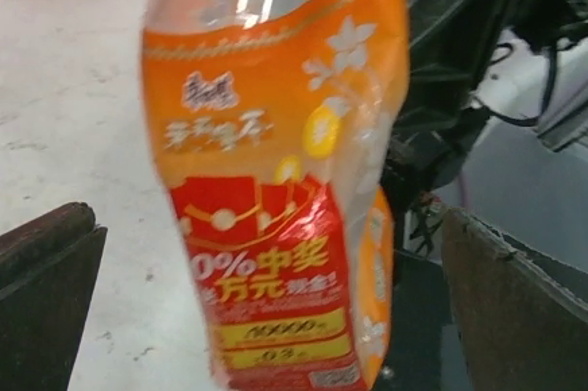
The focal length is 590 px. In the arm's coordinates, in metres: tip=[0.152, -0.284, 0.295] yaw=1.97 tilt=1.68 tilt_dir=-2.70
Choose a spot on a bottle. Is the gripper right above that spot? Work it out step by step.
Bottle: pixel (275, 24)
Where the gripper would land: (266, 216)
Offset right in the picture: about -0.020 m
Offset up in the picture: about 0.002 m
Picture right, in the arm's axes = (cos(yaw), sin(yaw)) = (cos(1.97), sin(1.97)) = (-0.389, 0.921)
Picture up, in the arm's axes = (-sin(yaw), cos(yaw)) = (-0.921, -0.389)
Move = offset right * picture right + offset up * picture up = -0.020 * (-0.389, 0.921) + 0.002 * (-0.921, -0.389) = (0.006, -0.019) m
Goal = tip + move = (0.152, -0.284) + (0.006, -0.019) = (0.158, -0.303) m
Distance to move = sqrt(0.006^2 + (-0.019)^2) = 0.01992 m
Lined up (within 0.02 m)? 0.01992 < 0.02, so yes
